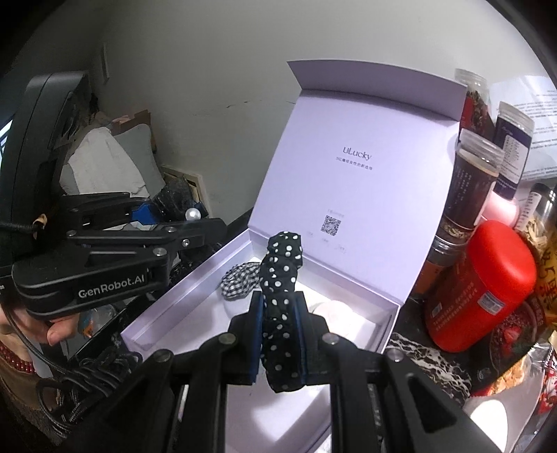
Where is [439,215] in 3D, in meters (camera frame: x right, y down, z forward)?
(0.167, -0.026, 0.170)

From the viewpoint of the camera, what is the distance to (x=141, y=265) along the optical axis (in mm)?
78

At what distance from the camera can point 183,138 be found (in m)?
0.725

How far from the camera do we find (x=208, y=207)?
89.3cm

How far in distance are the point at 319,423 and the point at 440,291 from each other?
0.672 feet

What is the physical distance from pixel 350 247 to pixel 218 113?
0.557 meters

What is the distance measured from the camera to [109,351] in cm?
20.9

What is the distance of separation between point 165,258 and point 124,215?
3.42 inches

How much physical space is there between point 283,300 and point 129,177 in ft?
2.851

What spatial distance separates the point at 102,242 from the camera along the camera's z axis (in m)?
0.081

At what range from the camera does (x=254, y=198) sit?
25.94 inches

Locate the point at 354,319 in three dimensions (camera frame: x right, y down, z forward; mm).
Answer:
(97, 97, 241)

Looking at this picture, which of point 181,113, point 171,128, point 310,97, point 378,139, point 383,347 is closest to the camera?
point 383,347

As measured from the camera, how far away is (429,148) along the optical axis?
17.3 cm

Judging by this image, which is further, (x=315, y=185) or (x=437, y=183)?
(x=315, y=185)

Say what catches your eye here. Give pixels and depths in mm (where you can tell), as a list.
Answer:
- black polka-dot scrunchie (282, 278): 119 mm
- red canister (477, 285)
- open white gift box (195, 278): 248 mm
- black-and-white gingham scrunchie (236, 278): 233 mm

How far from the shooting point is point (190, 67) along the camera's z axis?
47.5 centimetres

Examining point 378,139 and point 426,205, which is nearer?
point 426,205
